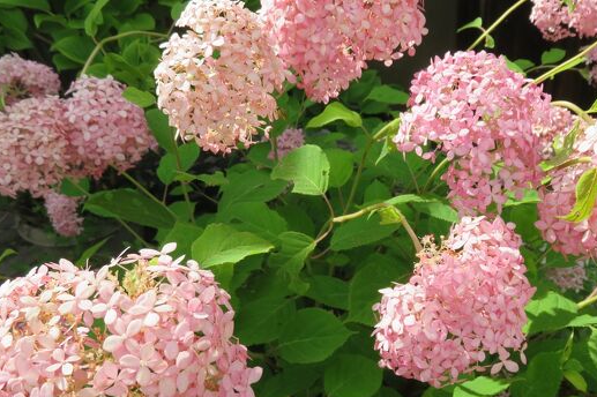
> How far into the scene is the green leaf located at x=129, y=208, counting from the camera in inches? Leave out the unit.
41.8
> When you look at this photo, can you tell me which of the two, the spot at pixel x=565, y=315 or the spot at pixel x=544, y=15, is positioned farther away from the camera that took it?
spot at pixel x=544, y=15
> please estimate depth for the spot at pixel x=89, y=283
(Unit: inches) Leave out the unit.
27.5
> How far does the spot at pixel x=119, y=328 lie from the point of view of this shot in inches? Leave out the unit.
26.0
> Tell me how far it is between the green leaf located at x=129, y=208 and the spot at pixel x=119, y=328. (Unit: inches) Leave out the unit.
16.8
> Distance between the spot at pixel x=89, y=283 and the spot at pixel x=544, y=15 please
(Unit: inches) Leave out the unit.
31.9
